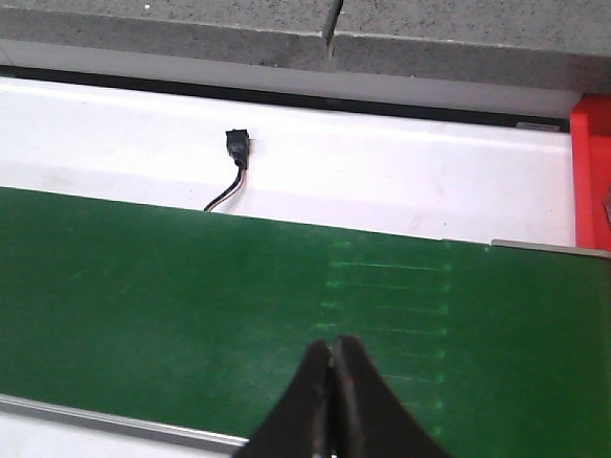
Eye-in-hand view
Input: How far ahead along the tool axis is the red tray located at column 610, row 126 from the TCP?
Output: Counting only the direction the gripper points, the red tray is ahead of the jaw tips by 37.1 cm.
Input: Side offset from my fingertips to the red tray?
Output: Seen from the wrist camera, the red tray is offset from the fingertips by 24.2 cm to the right.
